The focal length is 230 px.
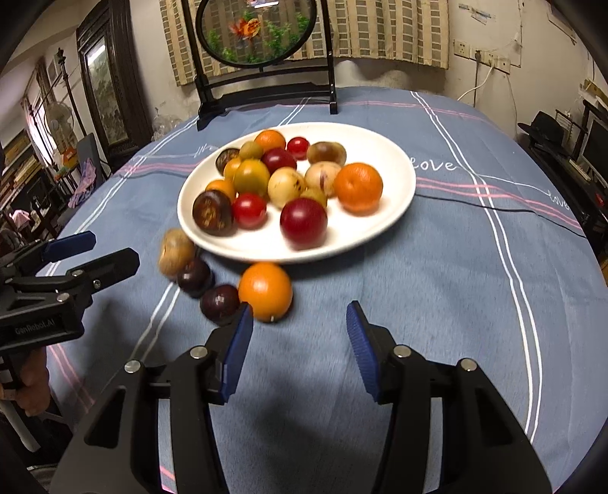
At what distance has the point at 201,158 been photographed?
35.4 cm

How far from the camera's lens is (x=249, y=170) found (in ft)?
0.706

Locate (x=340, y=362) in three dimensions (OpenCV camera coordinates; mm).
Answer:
(25, 72, 134)

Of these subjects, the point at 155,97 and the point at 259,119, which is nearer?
the point at 259,119

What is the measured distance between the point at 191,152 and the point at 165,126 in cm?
129.3

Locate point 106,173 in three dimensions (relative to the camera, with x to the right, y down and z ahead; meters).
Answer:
(-1.783, -0.691, 1.509)

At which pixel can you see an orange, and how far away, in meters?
(265, 291), 0.144 meters

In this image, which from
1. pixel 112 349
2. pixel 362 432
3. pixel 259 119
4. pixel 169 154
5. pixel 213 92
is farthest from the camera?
pixel 213 92

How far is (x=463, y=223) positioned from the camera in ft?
0.638

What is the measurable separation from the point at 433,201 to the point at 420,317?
0.139 metres

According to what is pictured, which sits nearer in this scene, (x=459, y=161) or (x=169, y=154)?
(x=459, y=161)

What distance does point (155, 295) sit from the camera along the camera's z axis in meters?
0.186

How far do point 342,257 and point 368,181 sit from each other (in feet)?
0.224

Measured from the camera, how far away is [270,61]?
42.7cm

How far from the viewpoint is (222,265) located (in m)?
0.200

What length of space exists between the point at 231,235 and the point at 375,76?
3.730 ft

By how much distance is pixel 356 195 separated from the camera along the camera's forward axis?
193mm

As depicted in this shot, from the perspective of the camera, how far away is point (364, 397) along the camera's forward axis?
0.117 metres
